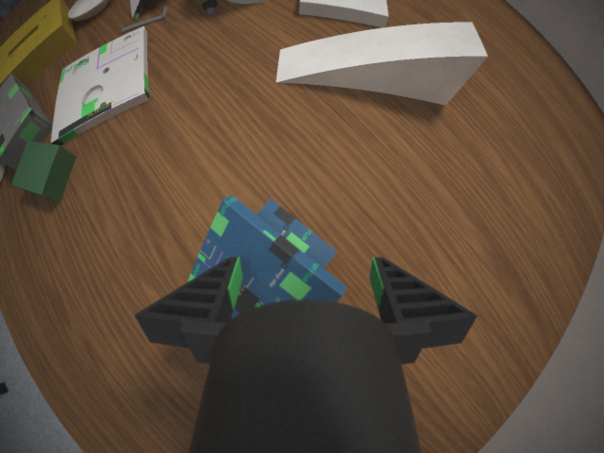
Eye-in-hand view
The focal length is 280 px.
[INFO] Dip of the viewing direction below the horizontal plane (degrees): 79
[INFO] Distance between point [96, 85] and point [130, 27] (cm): 11.0
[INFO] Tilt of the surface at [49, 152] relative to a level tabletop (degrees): 0
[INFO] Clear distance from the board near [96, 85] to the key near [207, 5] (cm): 7.9
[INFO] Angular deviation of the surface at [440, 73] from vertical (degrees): 0
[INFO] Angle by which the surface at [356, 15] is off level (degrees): 90
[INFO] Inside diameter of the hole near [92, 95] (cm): 3.1
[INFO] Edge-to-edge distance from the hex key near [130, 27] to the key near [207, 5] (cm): 5.0
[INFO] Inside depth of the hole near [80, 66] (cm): 0.5
